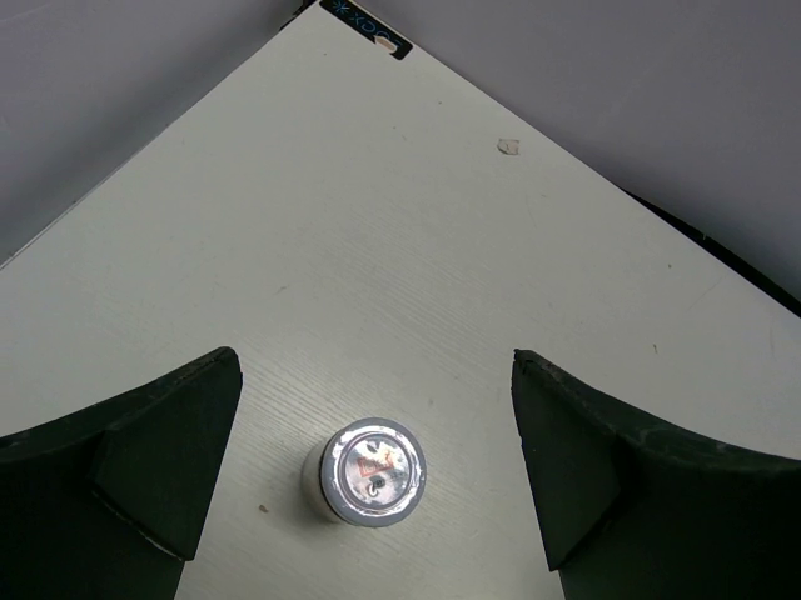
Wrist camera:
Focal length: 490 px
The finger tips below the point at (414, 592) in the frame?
No.
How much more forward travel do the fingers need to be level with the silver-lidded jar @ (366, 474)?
0.8 inches forward.
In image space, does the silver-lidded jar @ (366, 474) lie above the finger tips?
No.
